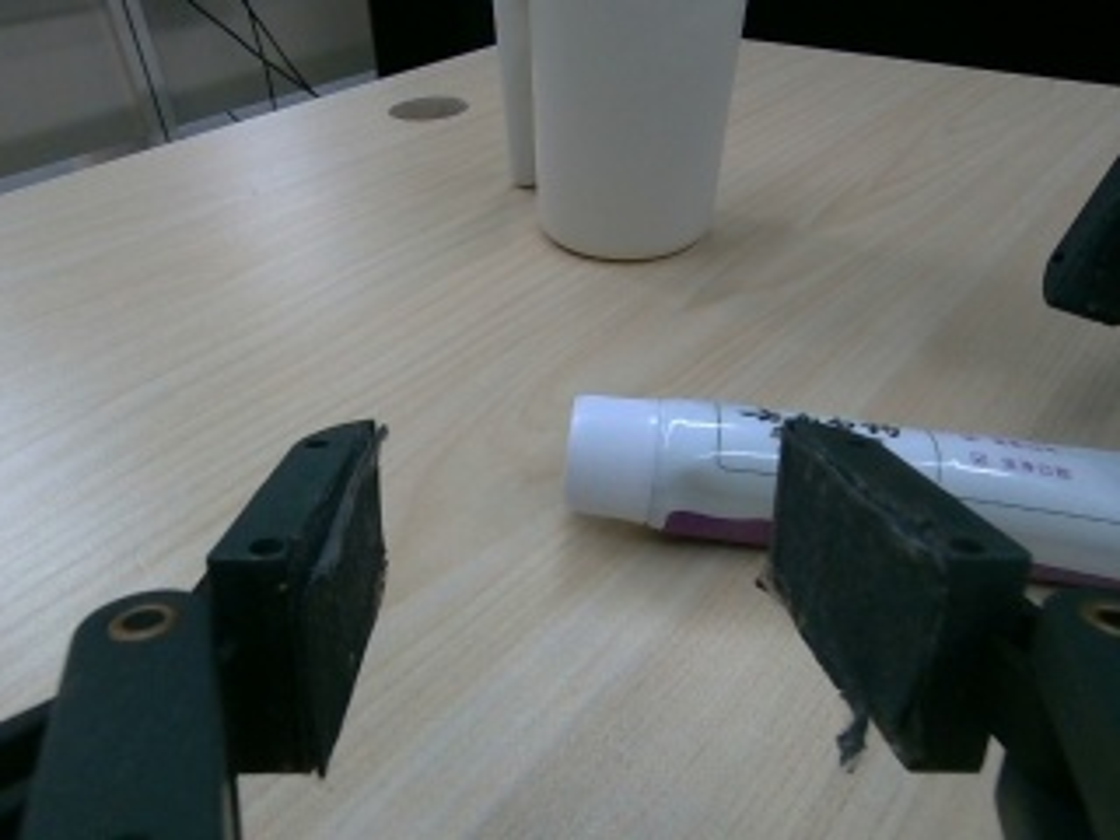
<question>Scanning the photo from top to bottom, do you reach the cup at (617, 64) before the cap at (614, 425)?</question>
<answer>Yes</answer>
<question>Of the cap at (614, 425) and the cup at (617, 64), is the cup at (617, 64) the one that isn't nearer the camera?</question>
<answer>Yes</answer>
